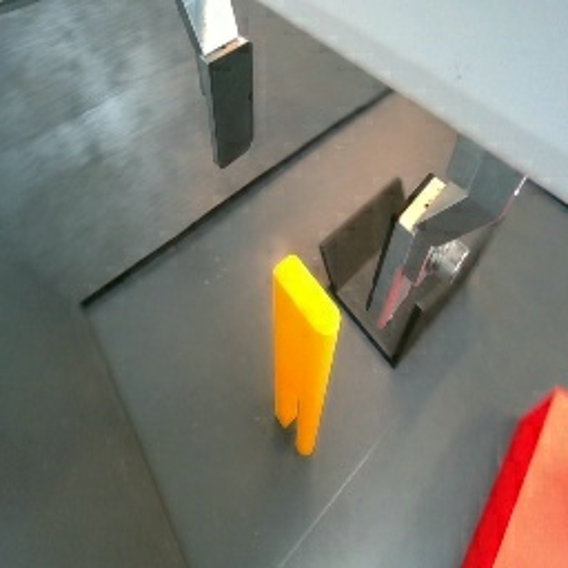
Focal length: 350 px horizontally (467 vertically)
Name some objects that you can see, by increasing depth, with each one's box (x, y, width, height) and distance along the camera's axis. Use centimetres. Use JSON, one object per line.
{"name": "yellow plastic block", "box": [273, 255, 69, 200], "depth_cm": 16.9}
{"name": "red block", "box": [464, 388, 104, 180], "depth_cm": 21.8}
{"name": "black plastic holder", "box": [320, 175, 133, 191], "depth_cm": 35.6}

